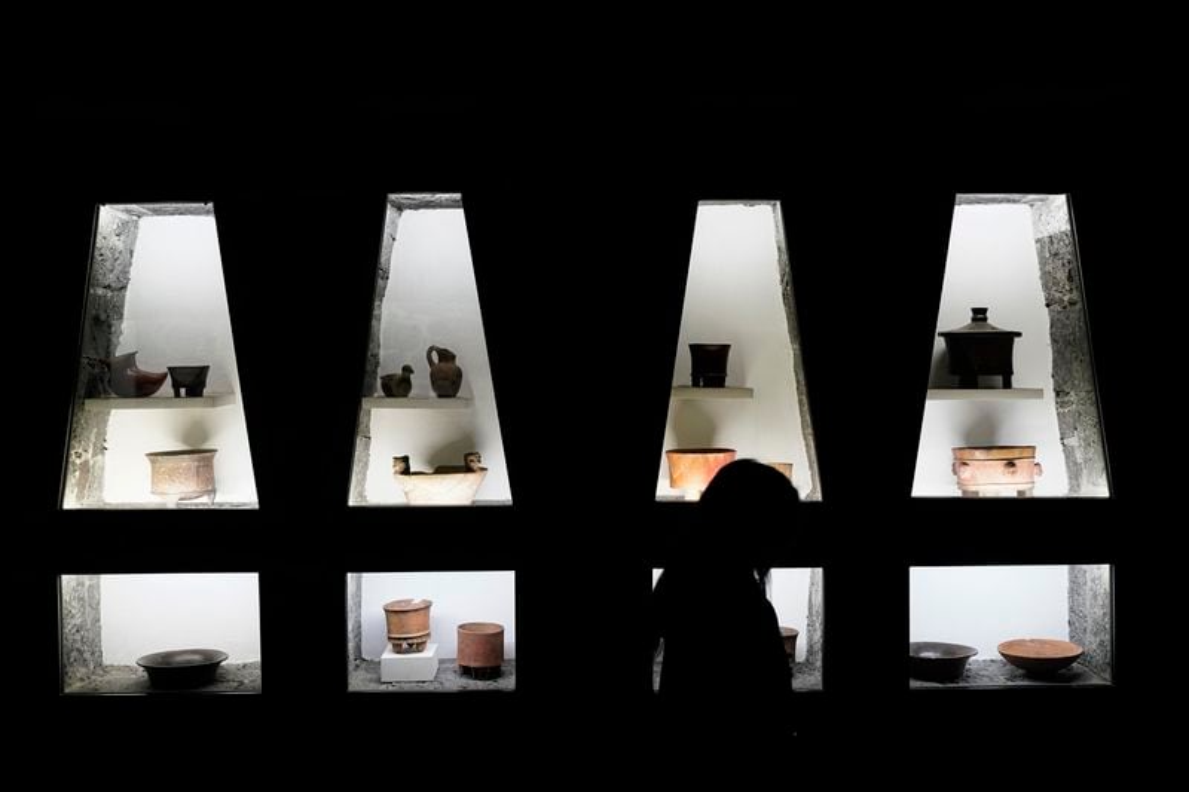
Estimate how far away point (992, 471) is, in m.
2.652
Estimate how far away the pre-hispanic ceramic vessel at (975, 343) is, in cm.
262.5
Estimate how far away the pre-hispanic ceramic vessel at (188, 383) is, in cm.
262.3
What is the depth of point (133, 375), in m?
2.625
